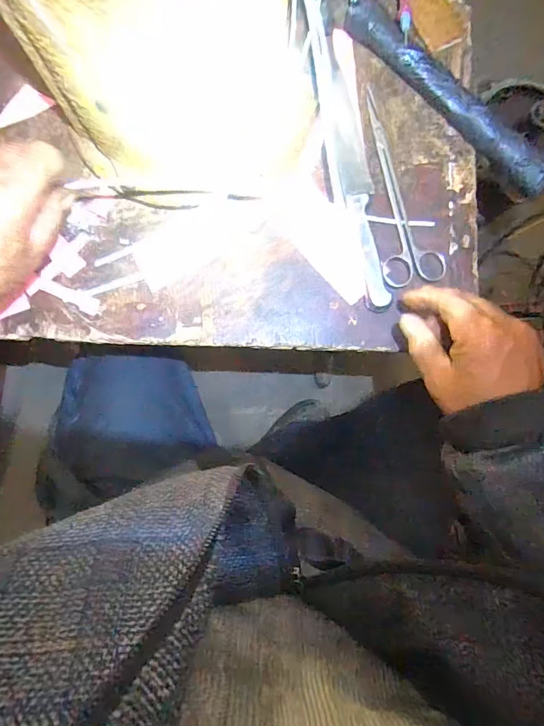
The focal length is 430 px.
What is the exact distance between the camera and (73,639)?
135mm

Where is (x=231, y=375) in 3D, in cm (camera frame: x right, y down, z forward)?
(-9.6, 2.9, 102.8)

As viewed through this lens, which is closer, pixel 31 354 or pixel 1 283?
pixel 1 283

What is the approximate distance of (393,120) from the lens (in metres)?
0.446

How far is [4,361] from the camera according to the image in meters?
0.974

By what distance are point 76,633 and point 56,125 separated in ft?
1.509

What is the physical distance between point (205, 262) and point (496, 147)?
1.023 feet

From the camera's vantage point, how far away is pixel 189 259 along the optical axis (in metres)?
0.421

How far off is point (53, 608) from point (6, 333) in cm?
33.9

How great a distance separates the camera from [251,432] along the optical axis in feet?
3.350

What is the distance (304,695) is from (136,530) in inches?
4.72

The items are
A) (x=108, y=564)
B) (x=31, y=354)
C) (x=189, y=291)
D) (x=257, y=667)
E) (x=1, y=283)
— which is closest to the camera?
(x=108, y=564)

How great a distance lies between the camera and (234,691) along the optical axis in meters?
0.187

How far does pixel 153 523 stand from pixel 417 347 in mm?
247

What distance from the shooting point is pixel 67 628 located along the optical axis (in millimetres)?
137

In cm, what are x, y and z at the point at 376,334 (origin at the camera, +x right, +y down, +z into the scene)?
(10.3, -2.8, 42.1)

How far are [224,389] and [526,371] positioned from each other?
31.48 inches

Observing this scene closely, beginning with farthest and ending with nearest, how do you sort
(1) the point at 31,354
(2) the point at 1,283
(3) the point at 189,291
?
(1) the point at 31,354 > (3) the point at 189,291 > (2) the point at 1,283

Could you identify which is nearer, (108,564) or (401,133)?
(108,564)

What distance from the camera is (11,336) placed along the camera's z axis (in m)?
0.407

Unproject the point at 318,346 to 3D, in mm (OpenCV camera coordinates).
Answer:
(47, -16, 425)

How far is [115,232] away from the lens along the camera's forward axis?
0.421m

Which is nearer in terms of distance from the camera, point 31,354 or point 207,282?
point 207,282
